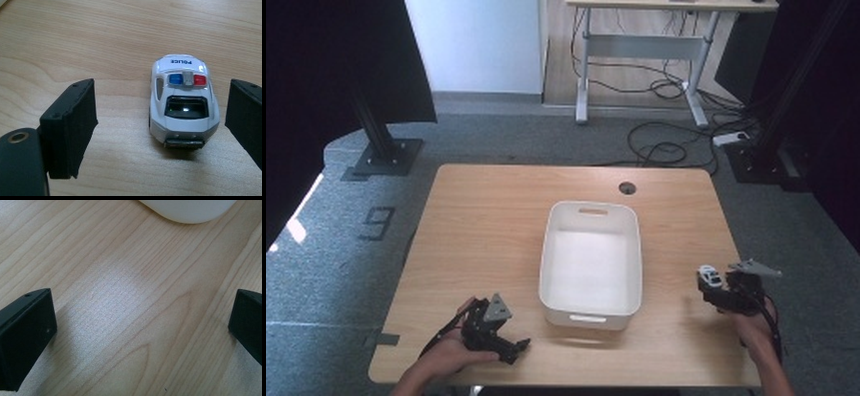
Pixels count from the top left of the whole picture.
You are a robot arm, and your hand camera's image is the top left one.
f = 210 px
A gripper closing on the small white toy police car located at (184, 102) needs an opening of about 4 centimeters.
